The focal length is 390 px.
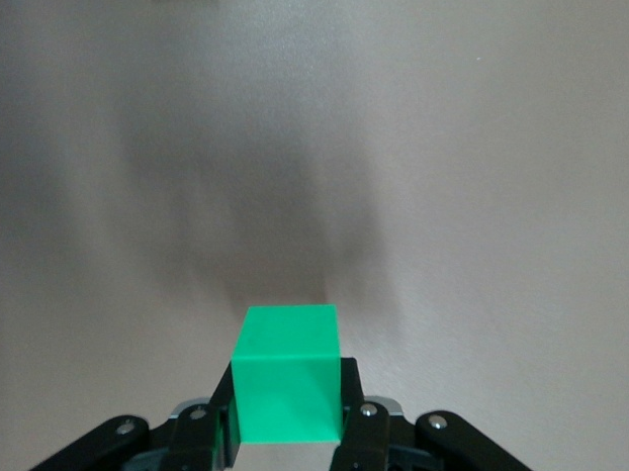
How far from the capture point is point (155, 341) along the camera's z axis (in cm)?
21.1

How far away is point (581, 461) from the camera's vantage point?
207mm

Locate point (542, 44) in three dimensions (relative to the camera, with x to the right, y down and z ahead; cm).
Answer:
(12.4, -10.4, 20.9)

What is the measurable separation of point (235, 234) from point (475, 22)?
17.4cm

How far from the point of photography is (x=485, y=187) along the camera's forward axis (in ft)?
0.685

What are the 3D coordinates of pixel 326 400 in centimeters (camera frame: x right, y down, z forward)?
(0.4, 5.2, 12.2)

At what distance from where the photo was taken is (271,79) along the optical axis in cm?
21.2

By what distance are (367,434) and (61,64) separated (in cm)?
23.8

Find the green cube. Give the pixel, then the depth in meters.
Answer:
[288, 372], 0.121 meters

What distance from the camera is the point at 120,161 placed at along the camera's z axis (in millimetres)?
212

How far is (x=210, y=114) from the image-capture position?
0.212 meters

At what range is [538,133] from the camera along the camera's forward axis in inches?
8.22

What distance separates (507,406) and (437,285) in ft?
0.249

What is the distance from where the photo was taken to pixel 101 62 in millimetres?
213

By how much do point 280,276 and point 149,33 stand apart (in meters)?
0.151
